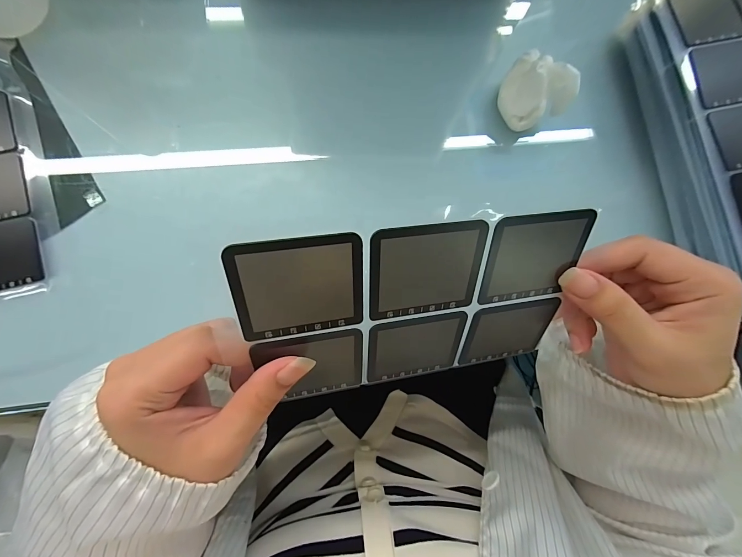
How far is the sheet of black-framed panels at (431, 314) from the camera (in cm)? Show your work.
Edges: (220, 256), (596, 218)
Physical size: about 19.9 cm
Size in pixels = sqrt((596 - 220)^2 + (256 - 218)^2) = 378 px
Focal length: about 320 px
Distance from the camera = focal length * physical size / size in pixels = 320 * 19.9 / 378 = 16.8 cm
